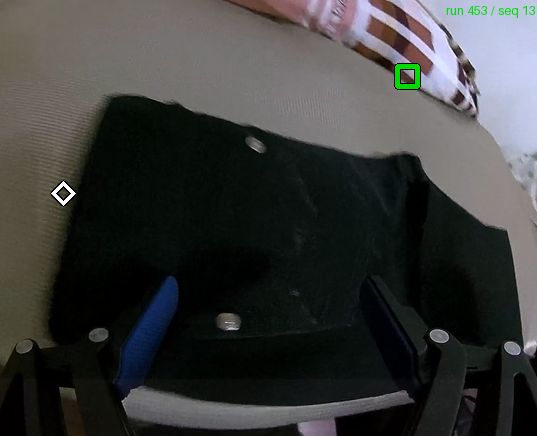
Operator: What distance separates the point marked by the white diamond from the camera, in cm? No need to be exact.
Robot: It's about 14 cm away.
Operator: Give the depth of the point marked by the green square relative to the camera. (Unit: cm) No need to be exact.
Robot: I'd estimate 38 cm.
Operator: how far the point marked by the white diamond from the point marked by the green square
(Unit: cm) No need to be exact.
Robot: Looks like 48 cm.
